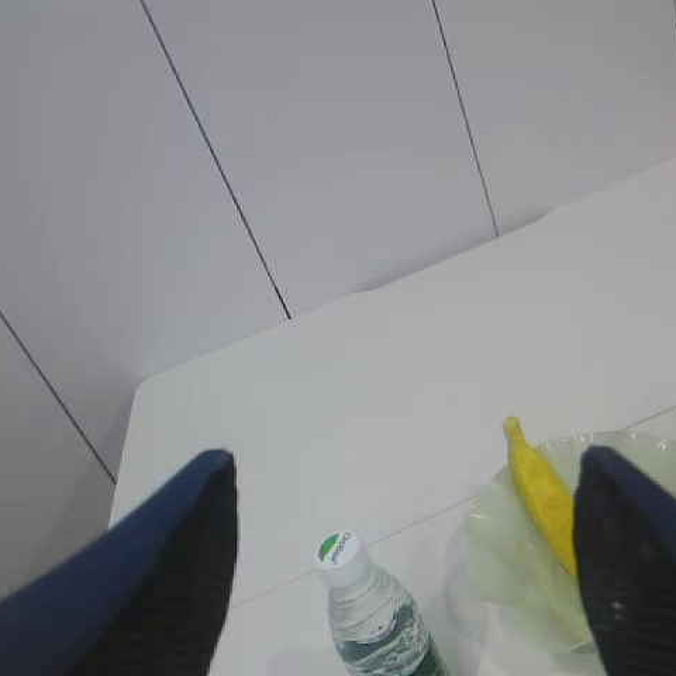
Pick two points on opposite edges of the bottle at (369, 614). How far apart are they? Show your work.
Physical size ≈ 5.5 cm
Opposite edges: (331, 632), (410, 595)
Apparent size = √((410 − 331)² + (632 − 595)²) = 87 px
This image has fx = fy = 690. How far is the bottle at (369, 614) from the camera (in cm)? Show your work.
Depth = focal length × physical size / apparent size = 690 × 5.5 / 87 = 43.6 cm
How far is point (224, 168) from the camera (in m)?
1.06
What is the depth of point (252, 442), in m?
0.90
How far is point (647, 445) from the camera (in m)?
0.60
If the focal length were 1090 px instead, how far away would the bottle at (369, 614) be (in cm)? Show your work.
Depth = focal length × physical size / apparent size = 1090 × 5.5 / 87 = 68.9 cm
